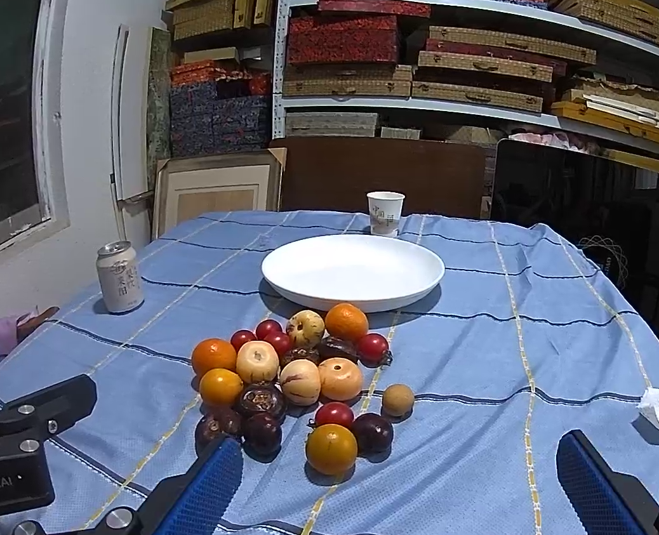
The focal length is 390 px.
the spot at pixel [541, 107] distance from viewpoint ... 52.5 inches
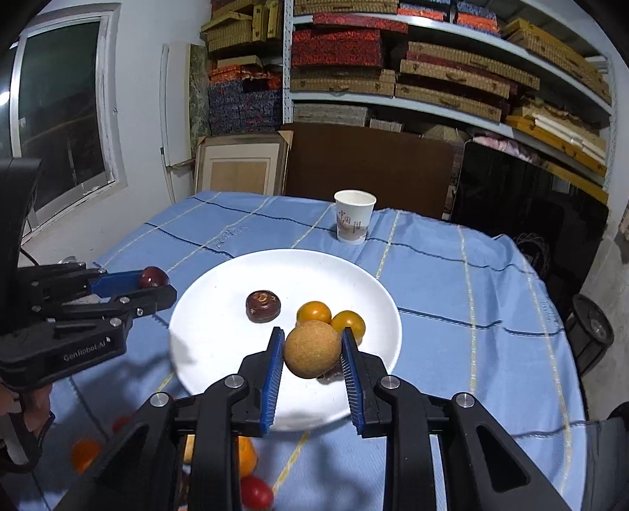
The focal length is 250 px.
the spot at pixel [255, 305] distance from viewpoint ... 11.2 inches
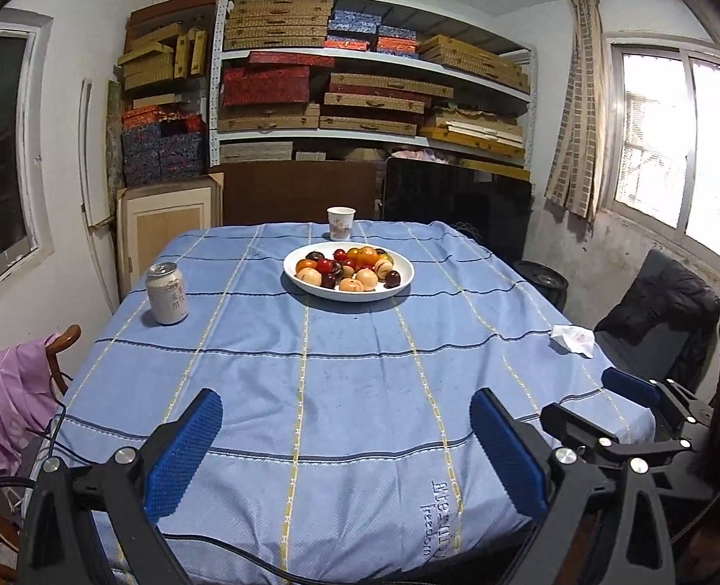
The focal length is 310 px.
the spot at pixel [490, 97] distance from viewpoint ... 64.4 inches
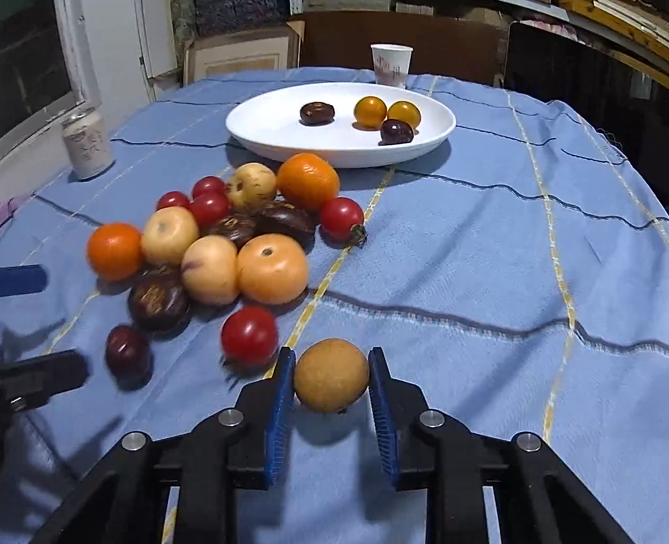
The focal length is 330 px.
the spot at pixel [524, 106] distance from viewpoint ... 19.4 inches
